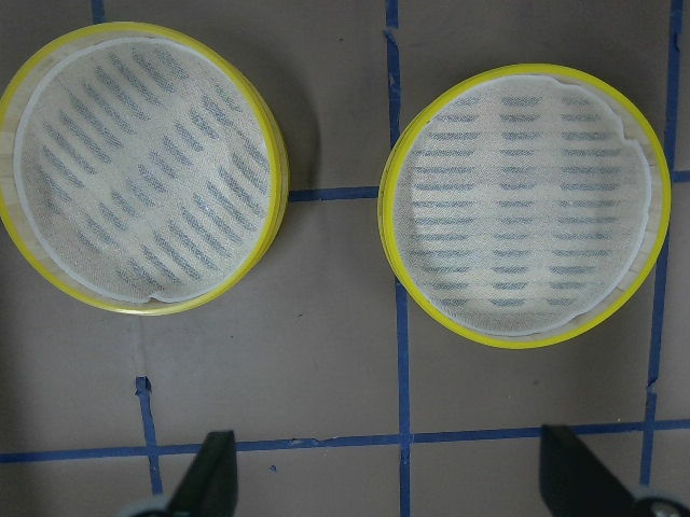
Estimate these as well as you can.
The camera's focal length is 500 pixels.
### Depth to the point at (306, 379), please. Answer in a sentence.
The depth of the point at (306, 379) is 47 centimeters.

### Depth to the point at (299, 86), please. Answer in a sentence.
The depth of the point at (299, 86) is 42 centimeters.

### Depth to the point at (298, 141), please. Answer in a sentence.
The depth of the point at (298, 141) is 43 centimeters.

### Depth to the point at (546, 372), please. Answer in a sentence.
The depth of the point at (546, 372) is 47 centimeters.

### Depth to the point at (4, 24), please. Answer in a sentence.
The depth of the point at (4, 24) is 41 centimeters.

### Depth to the point at (187, 275), please. Answer in a sentence.
The depth of the point at (187, 275) is 42 centimeters.

